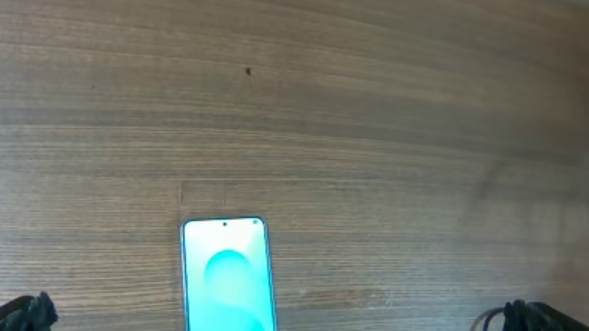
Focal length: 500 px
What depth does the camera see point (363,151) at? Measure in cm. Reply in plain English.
From the viewpoint of this photo, point (363,151) is 48.0 centimetres away.

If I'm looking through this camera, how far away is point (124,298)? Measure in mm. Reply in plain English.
From the lens, point (124,298) is about 362 millimetres away.

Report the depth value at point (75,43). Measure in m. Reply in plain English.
The distance between the lens and point (75,43) is 0.401 metres.

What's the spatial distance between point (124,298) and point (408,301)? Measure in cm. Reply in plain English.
Between point (124,298) and point (408,301), the distance is 24.6 centimetres.

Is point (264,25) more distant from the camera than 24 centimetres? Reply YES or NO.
YES

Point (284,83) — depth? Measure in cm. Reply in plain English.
The depth of point (284,83) is 46.7 centimetres.

